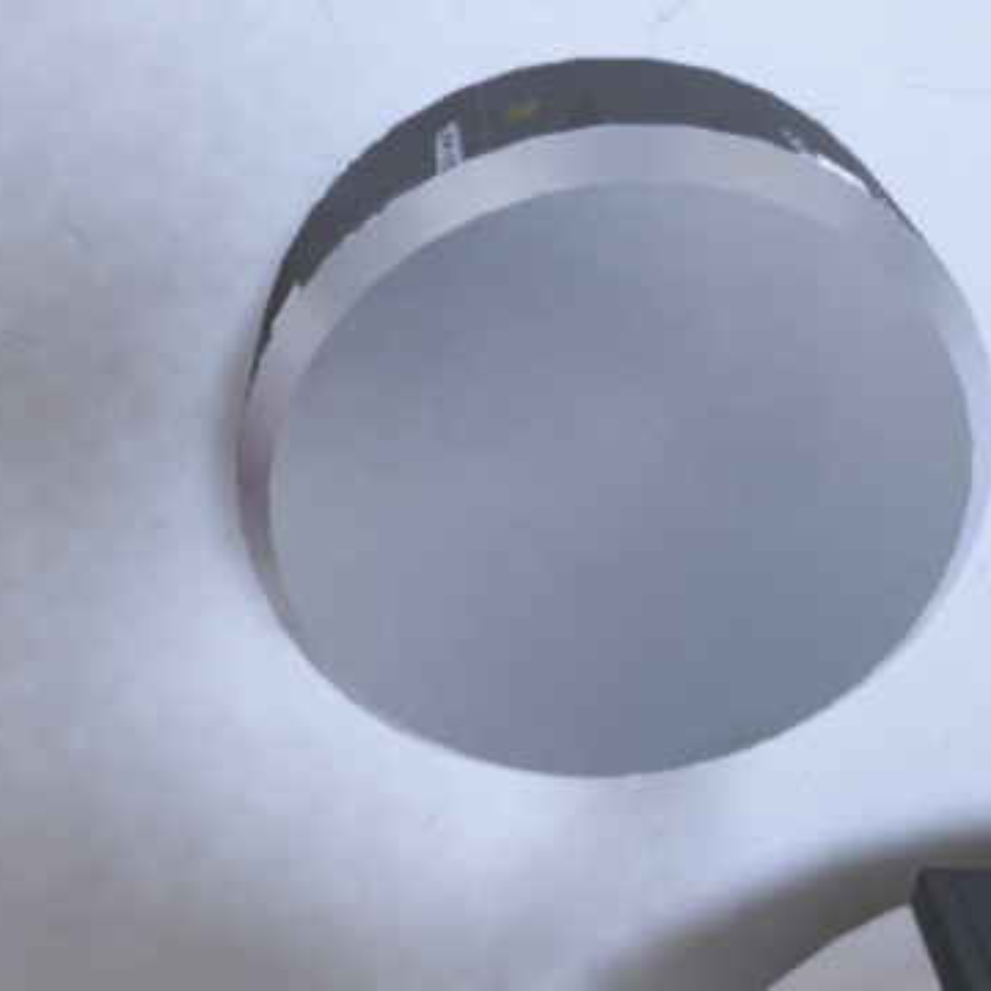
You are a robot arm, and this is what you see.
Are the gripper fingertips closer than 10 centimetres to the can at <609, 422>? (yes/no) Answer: Yes
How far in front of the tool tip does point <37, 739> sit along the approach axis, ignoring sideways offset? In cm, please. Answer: 7.6 centimetres
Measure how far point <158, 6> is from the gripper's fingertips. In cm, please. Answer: 10.1 centimetres
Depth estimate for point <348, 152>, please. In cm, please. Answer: 17.5 centimetres
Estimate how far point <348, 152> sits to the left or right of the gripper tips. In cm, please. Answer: 0.4 centimetres left
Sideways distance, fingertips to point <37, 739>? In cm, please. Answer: 5.4 centimetres left
